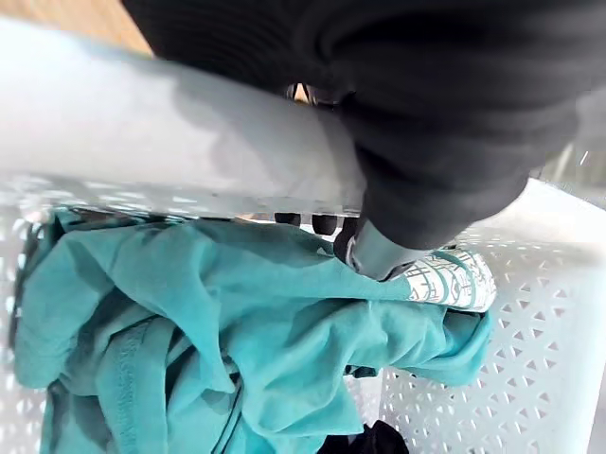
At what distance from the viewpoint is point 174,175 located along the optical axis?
0.200 feet

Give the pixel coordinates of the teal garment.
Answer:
[238,321]

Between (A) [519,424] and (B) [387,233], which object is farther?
(A) [519,424]

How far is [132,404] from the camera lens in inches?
4.59

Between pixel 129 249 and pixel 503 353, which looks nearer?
pixel 129 249

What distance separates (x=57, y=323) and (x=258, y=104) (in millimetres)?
120

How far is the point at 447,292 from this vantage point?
15.7 centimetres

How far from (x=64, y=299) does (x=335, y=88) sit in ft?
0.417

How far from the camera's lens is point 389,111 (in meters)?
0.053

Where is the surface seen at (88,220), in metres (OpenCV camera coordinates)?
(-0.092, -0.006, 0.120)

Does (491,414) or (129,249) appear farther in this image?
(491,414)

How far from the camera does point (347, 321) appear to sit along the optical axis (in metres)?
0.136

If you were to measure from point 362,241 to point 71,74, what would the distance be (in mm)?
72

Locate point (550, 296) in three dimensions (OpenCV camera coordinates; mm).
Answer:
(165, 41, 196)

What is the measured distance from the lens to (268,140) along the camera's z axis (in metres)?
0.062

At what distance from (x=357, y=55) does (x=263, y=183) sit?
31 mm

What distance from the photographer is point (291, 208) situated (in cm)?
8.7

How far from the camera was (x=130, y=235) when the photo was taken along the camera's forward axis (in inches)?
4.45
